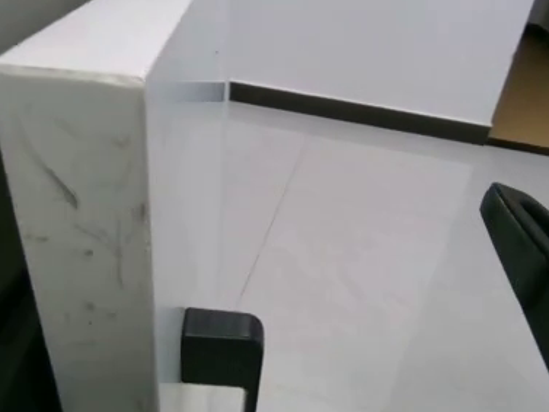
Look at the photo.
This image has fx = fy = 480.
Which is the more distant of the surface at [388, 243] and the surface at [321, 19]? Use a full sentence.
Of the two, the surface at [388, 243] and the surface at [321, 19], the farther is the surface at [321, 19].
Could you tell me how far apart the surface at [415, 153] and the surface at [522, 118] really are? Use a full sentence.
Between the surface at [415, 153] and the surface at [522, 118], the distance is 61 centimetres.
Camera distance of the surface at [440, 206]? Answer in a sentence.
The distance between the camera and the surface at [440, 206] comes out to 140 centimetres.
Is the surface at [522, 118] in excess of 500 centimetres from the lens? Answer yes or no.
No
